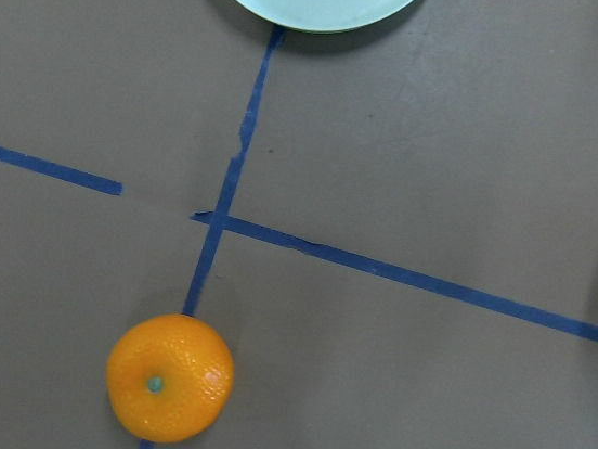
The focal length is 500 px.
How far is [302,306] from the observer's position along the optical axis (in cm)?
34.1

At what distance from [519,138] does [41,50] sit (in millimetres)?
347

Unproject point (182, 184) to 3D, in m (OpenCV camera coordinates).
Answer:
(-0.082, -0.028, 0.350)

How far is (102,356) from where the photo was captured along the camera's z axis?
1.114ft

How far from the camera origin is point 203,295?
0.34 meters

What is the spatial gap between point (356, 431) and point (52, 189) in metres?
0.27

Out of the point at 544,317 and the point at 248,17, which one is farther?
the point at 248,17

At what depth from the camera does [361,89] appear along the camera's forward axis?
0.35 m

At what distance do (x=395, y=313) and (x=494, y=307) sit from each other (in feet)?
0.22

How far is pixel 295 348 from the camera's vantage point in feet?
1.11

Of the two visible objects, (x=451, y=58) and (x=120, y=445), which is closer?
(x=120, y=445)

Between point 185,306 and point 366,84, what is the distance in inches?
7.87

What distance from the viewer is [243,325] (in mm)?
340

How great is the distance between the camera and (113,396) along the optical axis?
0.29 meters

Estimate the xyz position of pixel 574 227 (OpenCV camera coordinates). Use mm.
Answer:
(186, 2, 343)

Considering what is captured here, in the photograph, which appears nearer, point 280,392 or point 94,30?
point 280,392

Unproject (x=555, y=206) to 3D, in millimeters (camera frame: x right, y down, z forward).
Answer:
(174, -12, 344)

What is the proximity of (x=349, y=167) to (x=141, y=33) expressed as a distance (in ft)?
0.59

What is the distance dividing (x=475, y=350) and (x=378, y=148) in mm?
152

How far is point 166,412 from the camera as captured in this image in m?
0.28

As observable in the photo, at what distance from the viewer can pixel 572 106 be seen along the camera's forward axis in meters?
0.35
